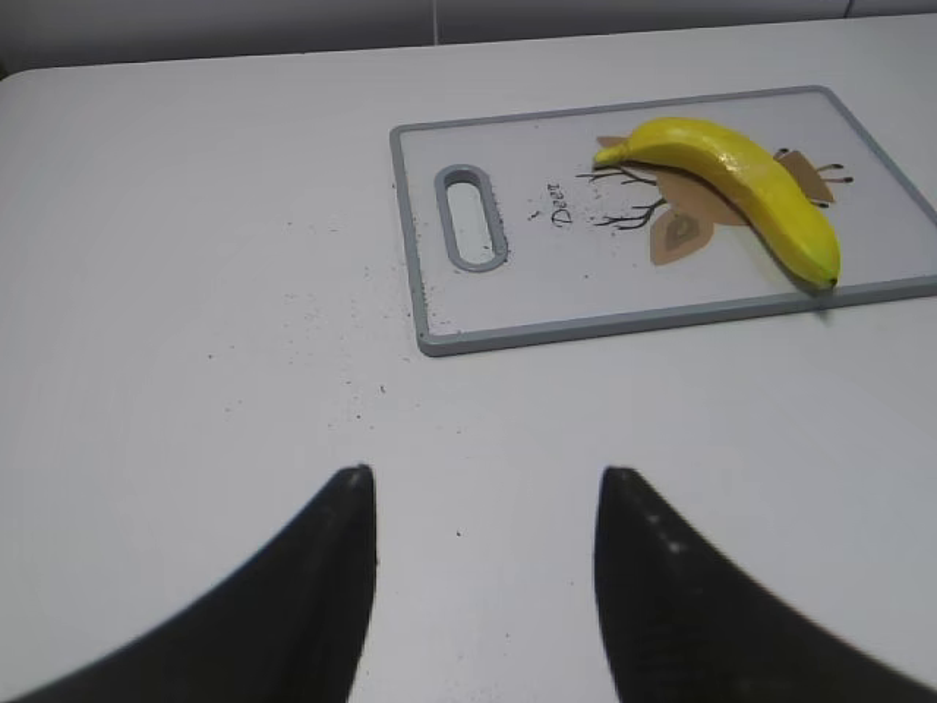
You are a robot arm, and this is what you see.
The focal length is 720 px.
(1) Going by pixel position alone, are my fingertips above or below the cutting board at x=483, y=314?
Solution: below
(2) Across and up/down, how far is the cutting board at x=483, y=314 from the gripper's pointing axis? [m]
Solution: right by 0.003 metres, down by 0.072 metres
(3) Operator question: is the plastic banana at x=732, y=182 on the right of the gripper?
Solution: yes
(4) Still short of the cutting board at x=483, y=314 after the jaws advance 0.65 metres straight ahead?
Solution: no
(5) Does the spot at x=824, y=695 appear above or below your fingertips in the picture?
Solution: below
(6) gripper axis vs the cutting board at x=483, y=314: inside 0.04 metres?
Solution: no
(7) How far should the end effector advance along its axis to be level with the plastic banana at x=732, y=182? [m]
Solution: around 0.388 metres
